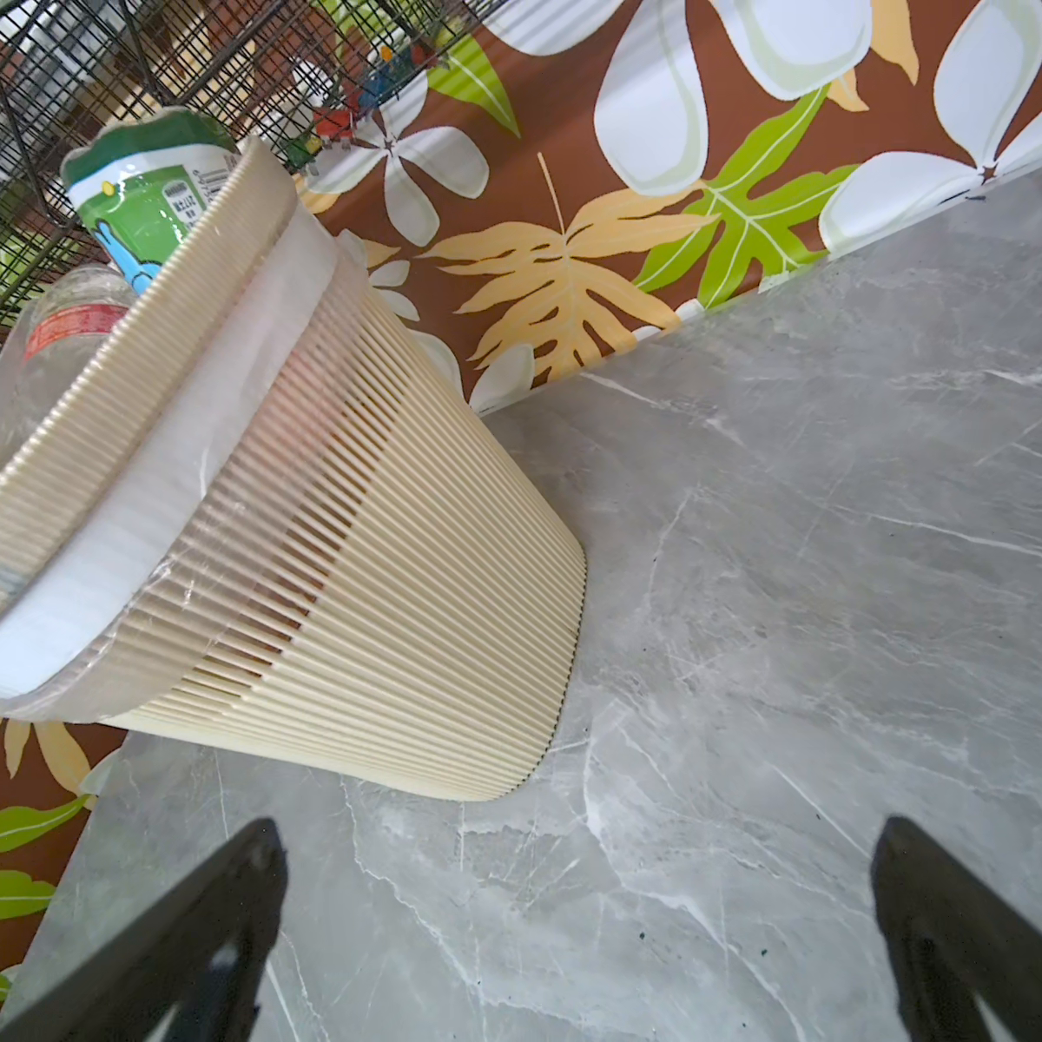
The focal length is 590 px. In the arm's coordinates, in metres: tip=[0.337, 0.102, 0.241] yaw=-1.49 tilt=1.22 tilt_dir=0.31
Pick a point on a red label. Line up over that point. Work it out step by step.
Red label: at (83, 319)
Spot straight below the gripper: (866, 967)
Error right in the image ≈ -0.175 m
Error up in the image ≈ 0.178 m
Image right, in the arm's axes = (cos(yaw), sin(yaw)) = (cos(-1.49), sin(-1.49)) = (0.081, -0.997)
Image up, in the arm's axes = (-sin(yaw), cos(yaw)) = (0.997, 0.081)
Move = error right × image right + error up × image up = -0.175 × (0.081, -0.997) + 0.178 × (0.997, 0.081) = (0.163, 0.189) m
New position = tip + move = (0.337, 0.102) + (0.163, 0.189) = (0.500, 0.291) m
Length of the move = √(0.163² + 0.189²) = 0.250 m
Lined up to begin with (within 0.02 m)? 0.250 ≥ 0.02, so no
